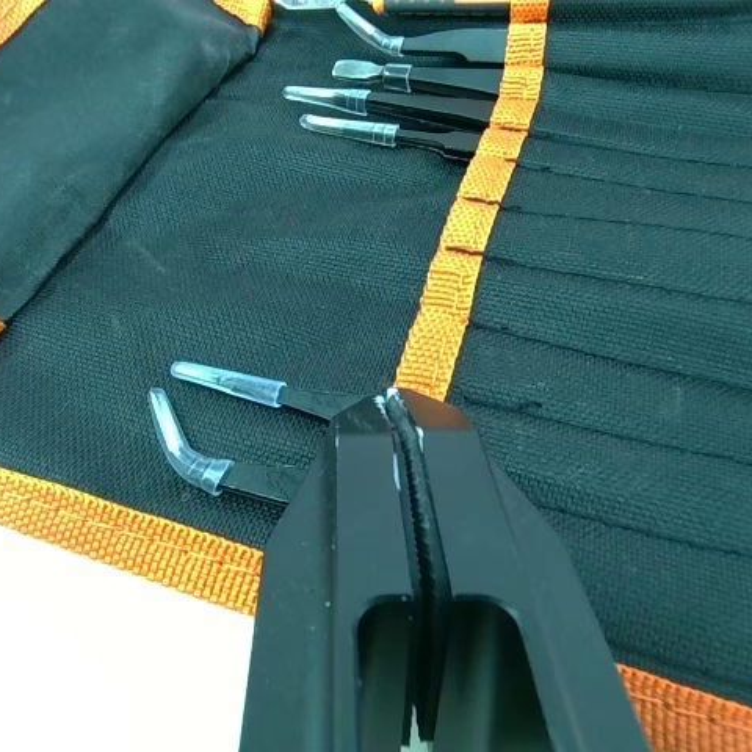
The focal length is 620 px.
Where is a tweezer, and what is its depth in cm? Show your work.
Location: (451, 82)
Endpoints: (332, 73), (498, 84)
Apparent size = sqrt((498 - 332)**2 + (84 - 73)**2) = 166 px
Actual size ~ 4.6 cm
Distance = focal length * actual size / apparent size = 620 * 4.6 / 166 = 17.2 cm
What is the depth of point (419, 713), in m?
0.064
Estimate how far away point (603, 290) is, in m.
0.119
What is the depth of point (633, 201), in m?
0.134
